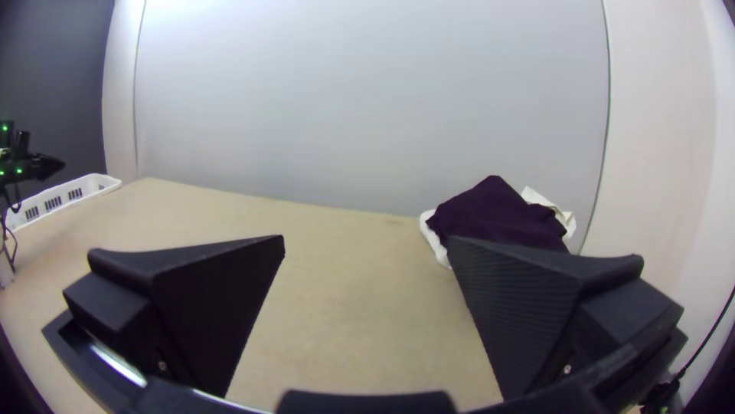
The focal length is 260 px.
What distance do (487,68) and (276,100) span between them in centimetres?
58.1

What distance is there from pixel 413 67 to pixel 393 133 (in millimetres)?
175

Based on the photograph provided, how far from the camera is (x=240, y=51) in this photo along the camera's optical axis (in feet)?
2.270

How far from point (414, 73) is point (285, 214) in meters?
0.455

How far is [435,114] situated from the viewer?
628mm

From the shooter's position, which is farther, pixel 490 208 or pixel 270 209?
pixel 270 209

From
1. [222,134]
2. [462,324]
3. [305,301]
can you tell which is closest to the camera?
[462,324]

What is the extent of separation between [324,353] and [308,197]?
56.0 centimetres

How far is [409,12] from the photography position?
57.8cm

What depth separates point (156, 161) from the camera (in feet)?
2.892

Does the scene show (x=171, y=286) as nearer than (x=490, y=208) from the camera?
Yes

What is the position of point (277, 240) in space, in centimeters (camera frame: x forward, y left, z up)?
(9.7, 3.5, -2.5)

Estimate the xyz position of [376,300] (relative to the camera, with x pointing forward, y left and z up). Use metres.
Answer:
(0.306, -0.010, -0.157)

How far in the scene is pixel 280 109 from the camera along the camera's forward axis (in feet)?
2.322

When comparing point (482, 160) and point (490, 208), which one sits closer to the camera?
point (490, 208)

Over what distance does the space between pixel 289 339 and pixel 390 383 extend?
0.114 meters

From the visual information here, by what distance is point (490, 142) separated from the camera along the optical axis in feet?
2.016

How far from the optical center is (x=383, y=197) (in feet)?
2.304

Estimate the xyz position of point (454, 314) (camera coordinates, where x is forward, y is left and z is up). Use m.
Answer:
(0.277, -0.105, -0.169)

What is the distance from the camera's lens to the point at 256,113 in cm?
72.7

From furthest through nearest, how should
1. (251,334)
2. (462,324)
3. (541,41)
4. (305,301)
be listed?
(541,41)
(305,301)
(462,324)
(251,334)

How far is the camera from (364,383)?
18.3 centimetres

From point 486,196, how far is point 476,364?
305mm
